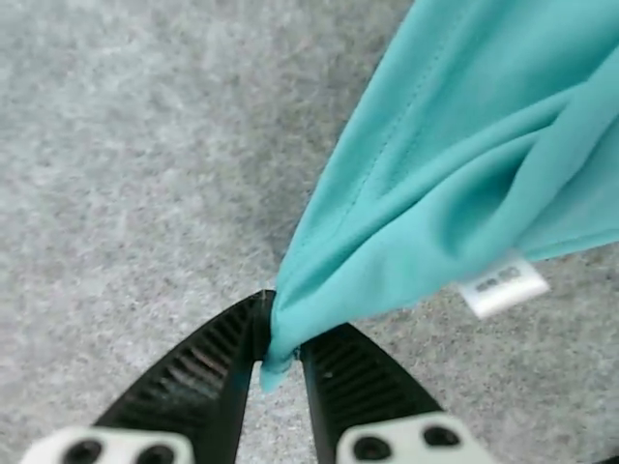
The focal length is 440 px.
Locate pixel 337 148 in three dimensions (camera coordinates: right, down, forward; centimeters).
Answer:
(0.9, -2.0, 11.3)

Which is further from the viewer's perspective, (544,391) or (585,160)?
(544,391)

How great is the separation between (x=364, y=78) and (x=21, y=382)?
15.0 cm

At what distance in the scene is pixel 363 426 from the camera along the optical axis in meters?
0.08

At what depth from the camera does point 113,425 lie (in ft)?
0.26

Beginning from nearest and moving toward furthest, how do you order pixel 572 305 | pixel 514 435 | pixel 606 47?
pixel 606 47
pixel 572 305
pixel 514 435

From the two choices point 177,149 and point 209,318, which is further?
point 209,318

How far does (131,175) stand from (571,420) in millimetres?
166

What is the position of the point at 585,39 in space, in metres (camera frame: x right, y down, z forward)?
(0.064, -0.042, 0.099)

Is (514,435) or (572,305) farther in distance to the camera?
(514,435)

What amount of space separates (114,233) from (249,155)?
4.7 cm

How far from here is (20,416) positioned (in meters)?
0.16

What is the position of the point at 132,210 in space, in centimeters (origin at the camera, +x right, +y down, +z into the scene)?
(-4.8, -0.5, 12.7)

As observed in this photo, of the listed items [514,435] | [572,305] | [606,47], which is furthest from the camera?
[514,435]

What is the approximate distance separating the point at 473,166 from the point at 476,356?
0.07 m

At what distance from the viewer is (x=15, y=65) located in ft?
0.37

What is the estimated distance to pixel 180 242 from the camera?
13.0 cm

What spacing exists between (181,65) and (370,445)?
95 millimetres

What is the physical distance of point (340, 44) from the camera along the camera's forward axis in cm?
10.8

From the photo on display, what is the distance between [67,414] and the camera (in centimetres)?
15.8

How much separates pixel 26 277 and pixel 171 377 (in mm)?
75

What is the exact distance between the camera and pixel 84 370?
15.0cm

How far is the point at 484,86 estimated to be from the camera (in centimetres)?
10.4
